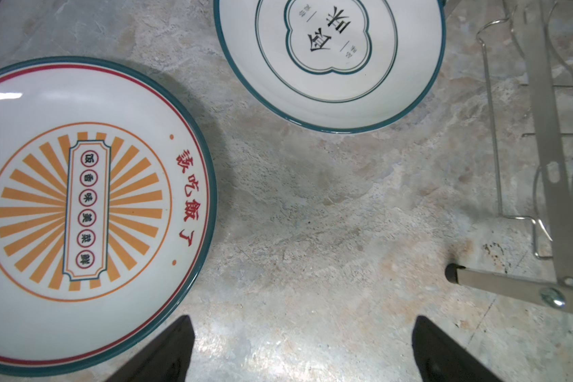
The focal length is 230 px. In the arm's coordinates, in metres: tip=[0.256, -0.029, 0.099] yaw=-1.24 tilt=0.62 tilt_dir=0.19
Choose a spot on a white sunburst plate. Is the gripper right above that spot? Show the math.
White sunburst plate: at (100, 187)
Spot straight below the gripper: (289, 280)
Error right in the picture ≈ -0.147 m
Error up in the picture ≈ 0.068 m
Picture right, in the arm's axes = (cos(yaw), sin(yaw)) = (cos(-1.24), sin(-1.24)) = (0.325, -0.946)
Picture up, in the arm's axes = (-sin(yaw), cos(yaw)) = (0.946, 0.325)
Move = error right × picture right + error up × picture up = -0.147 × (0.325, -0.946) + 0.068 × (0.946, 0.325) = (0.017, 0.161) m
New position = tip + move = (0.256, -0.029) + (0.017, 0.161) = (0.273, 0.132) m
Distance to move = √(0.017² + 0.161²) = 0.162 m
Lined up (within 0.02 m)? 0.162 ≥ 0.02, so no
